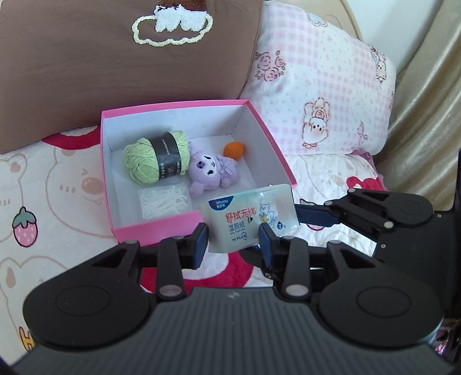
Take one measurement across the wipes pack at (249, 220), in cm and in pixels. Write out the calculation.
Physical size ≈ 4.1 cm
Edge pixels: (243, 191), (255, 245)
Size in pixels = √((255 - 243)² + (245 - 191)²) = 55 px
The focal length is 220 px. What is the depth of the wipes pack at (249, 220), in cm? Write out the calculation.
Distance from the camera = focal length × physical size / size in pixels = 220 × 4.1 / 55 = 16.4 cm
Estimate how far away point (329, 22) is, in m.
0.46
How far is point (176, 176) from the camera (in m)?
0.39
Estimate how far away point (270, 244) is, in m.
0.10
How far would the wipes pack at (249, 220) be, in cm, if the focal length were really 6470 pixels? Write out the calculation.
Distance from the camera = focal length × physical size / size in pixels = 6470 × 4.1 / 55 = 482.3 cm
